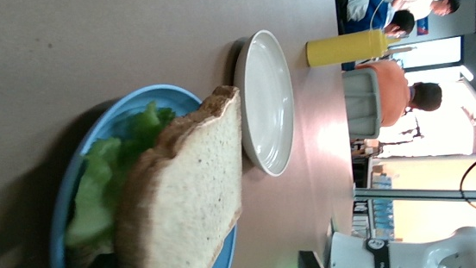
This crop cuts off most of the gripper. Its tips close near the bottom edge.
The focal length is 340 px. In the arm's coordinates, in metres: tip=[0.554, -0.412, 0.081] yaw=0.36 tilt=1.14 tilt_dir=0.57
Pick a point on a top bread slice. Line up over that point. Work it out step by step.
Top bread slice: pixel (182, 208)
Going straight down, the gripper lands at: (182, 258)
Error right in the picture: about 0.002 m
Error up in the picture: about 0.025 m
Picture right, in the arm's axes = (cos(yaw), sin(yaw)) = (cos(0.36), sin(0.36)) = (0.936, 0.352)
Picture up, in the arm's axes = (-sin(yaw), cos(yaw)) = (-0.352, 0.936)
Move = error right * picture right + error up * picture up = 0.002 * (0.936, 0.352) + 0.025 * (-0.352, 0.936) = (-0.007, 0.024) m
Goal = tip + move = (0.554, -0.412) + (-0.007, 0.024) = (0.547, -0.388) m
Distance to move = sqrt((-0.007)^2 + 0.024^2) = 0.025 m
Lined up already (within 0.02 m)? 0.025 >= 0.02, so no
